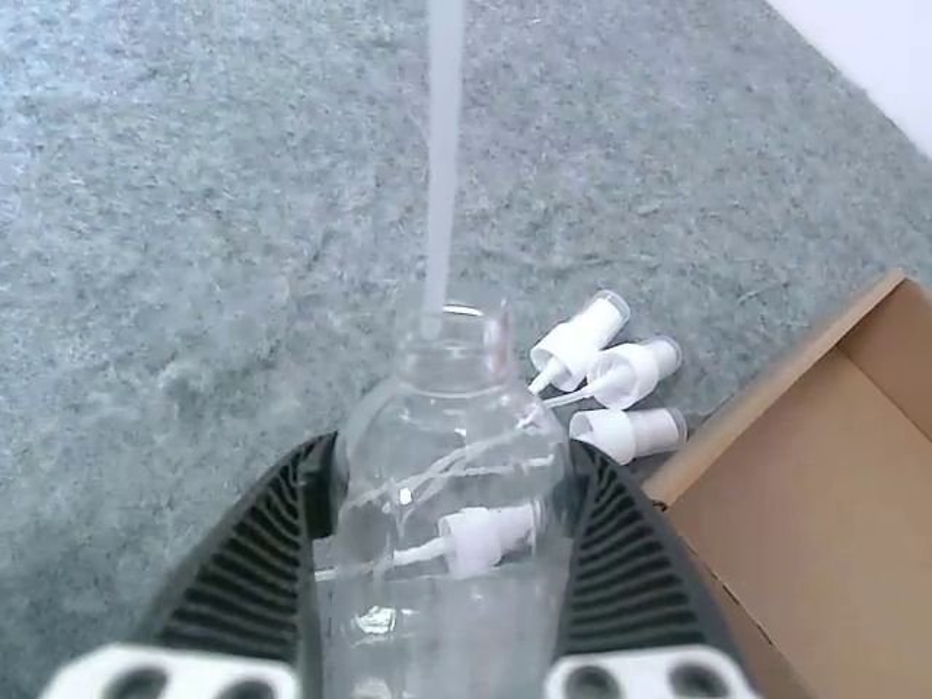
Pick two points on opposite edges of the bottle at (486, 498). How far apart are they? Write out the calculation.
Real size: about 4.2 cm
Opposite edges: (340, 493), (570, 501)
Apparent size = sqrt((570 - 340)^2 + (501 - 493)^2) = 230 px
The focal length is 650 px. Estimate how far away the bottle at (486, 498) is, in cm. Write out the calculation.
Distance = focal length * real size / apparent size = 650 * 4.2 / 230 = 11.9 cm
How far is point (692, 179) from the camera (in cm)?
32.2
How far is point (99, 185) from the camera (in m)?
0.262
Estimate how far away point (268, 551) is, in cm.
9.8
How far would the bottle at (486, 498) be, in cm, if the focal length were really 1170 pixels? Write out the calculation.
Distance = focal length * real size / apparent size = 1170 * 4.2 / 230 = 21.4 cm
